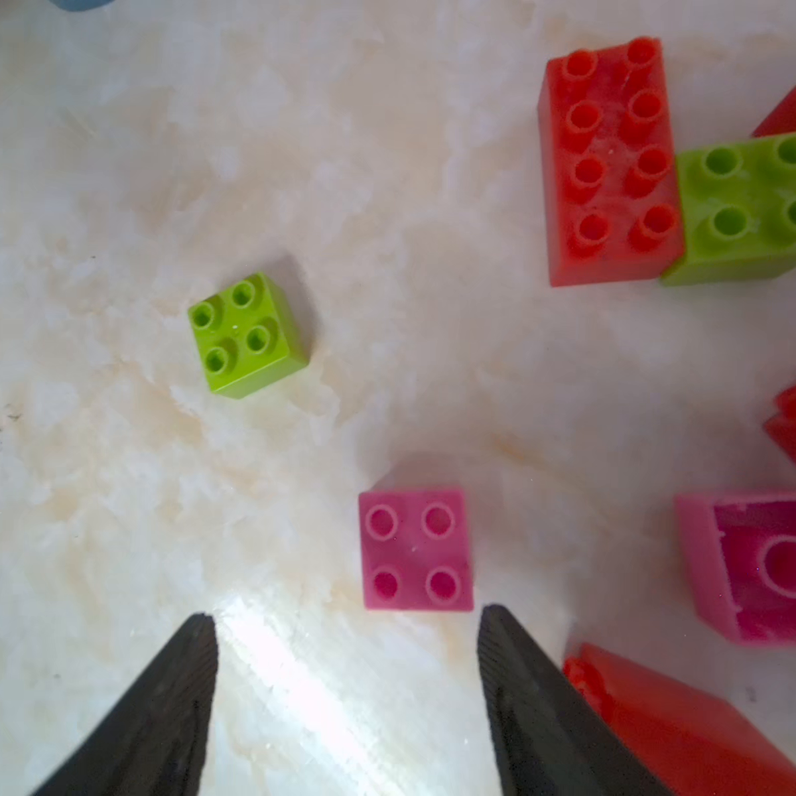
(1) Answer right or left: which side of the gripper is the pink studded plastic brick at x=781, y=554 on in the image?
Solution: Right
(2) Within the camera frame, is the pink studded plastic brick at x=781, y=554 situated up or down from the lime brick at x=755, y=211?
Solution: Down
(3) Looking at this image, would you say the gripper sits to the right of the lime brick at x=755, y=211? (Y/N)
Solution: N
